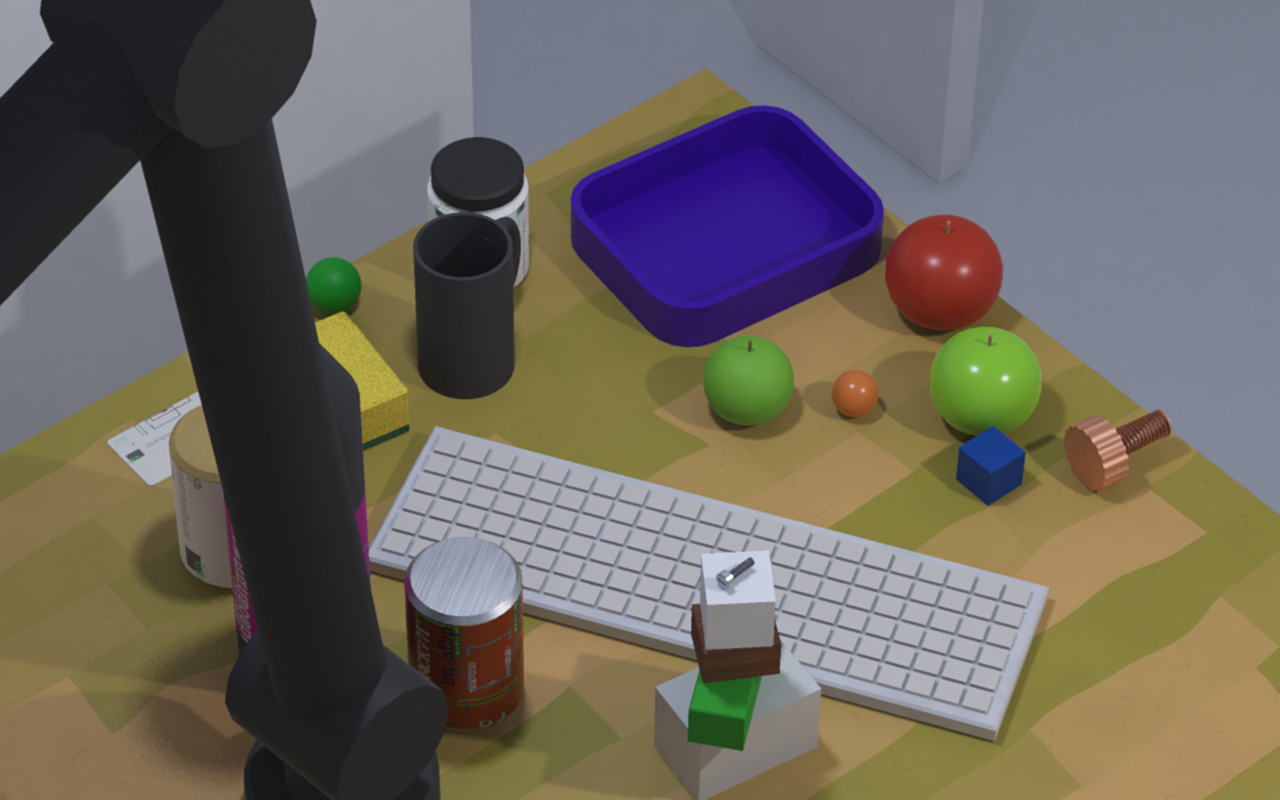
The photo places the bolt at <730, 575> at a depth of 2.38 m.
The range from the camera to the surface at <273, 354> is 2.09 m.
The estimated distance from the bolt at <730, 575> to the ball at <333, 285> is 0.49 m.
